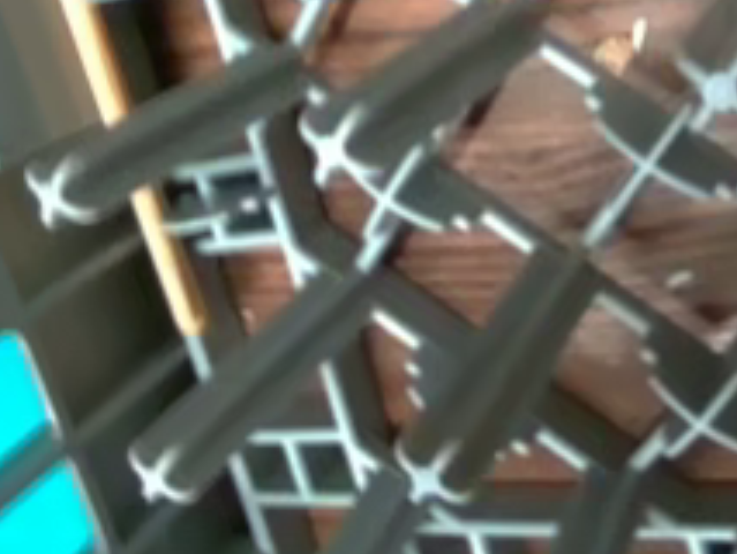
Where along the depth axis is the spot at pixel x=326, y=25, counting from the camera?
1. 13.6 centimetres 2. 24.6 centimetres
2
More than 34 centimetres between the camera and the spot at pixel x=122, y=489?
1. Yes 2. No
2
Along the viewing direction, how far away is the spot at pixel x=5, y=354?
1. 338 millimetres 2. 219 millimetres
1
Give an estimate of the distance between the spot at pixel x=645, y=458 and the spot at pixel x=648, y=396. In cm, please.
1.4 centimetres.
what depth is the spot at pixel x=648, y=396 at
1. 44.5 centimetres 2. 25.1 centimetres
2
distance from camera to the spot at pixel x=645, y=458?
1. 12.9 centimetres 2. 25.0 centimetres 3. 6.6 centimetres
2
